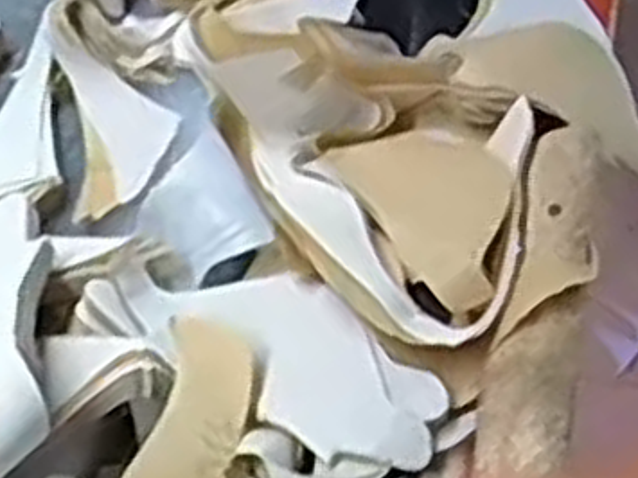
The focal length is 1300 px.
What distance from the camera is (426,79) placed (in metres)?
0.670

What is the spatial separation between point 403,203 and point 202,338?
11.8cm

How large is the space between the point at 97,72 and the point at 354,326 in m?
0.202

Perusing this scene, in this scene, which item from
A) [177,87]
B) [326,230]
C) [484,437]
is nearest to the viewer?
[484,437]

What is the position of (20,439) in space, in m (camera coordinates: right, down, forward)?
(-0.116, 0.079, 0.518)

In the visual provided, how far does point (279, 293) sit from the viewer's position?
0.615m

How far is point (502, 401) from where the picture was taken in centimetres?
54.9

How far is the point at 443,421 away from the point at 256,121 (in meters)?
0.198

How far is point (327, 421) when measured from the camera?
0.574 metres

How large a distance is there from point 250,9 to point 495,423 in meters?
0.257

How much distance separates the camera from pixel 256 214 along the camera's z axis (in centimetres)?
63.6

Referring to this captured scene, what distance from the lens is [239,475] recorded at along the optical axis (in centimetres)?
57.5

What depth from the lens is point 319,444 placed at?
56.8 centimetres

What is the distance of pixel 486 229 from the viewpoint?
1.987 ft

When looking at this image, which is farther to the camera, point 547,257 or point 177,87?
point 177,87

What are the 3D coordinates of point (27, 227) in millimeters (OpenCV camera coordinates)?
(-133, -5, 609)

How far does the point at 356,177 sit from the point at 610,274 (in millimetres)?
1306

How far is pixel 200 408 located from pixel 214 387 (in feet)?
0.038

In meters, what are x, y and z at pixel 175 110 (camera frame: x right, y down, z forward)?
(-0.075, -0.067, 0.688)

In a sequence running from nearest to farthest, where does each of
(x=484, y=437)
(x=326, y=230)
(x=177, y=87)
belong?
1. (x=484, y=437)
2. (x=326, y=230)
3. (x=177, y=87)

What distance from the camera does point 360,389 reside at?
22.86 inches

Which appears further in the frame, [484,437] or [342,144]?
[342,144]
